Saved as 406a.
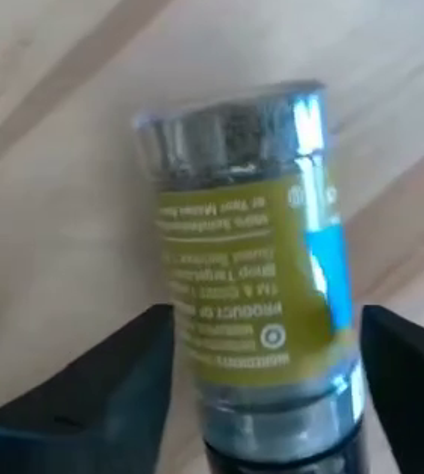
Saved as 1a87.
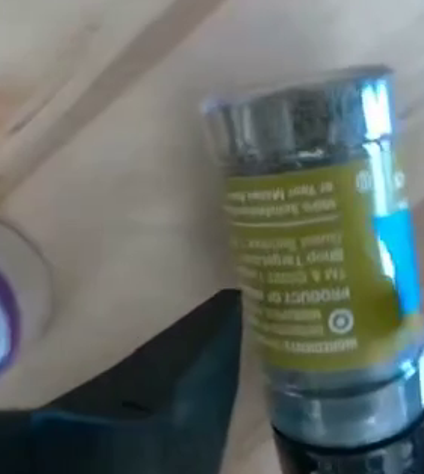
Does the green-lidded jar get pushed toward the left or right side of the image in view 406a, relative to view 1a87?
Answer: Left
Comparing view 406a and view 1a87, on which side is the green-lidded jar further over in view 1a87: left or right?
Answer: Right
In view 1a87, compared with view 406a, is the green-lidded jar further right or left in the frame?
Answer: Right
